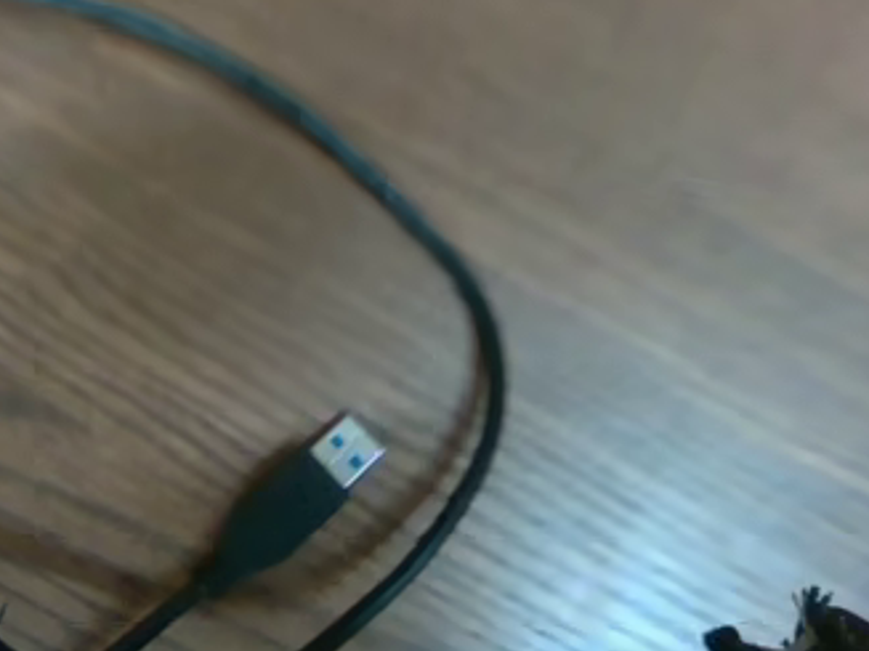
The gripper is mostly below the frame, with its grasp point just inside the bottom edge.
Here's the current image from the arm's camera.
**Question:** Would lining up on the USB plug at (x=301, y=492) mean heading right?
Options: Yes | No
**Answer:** No

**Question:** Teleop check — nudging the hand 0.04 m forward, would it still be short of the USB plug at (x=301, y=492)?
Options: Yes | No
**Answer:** Yes

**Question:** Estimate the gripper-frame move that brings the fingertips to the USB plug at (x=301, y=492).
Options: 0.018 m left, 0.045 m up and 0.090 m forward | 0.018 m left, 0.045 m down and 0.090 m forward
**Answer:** 0.018 m left, 0.045 m down and 0.090 m forward

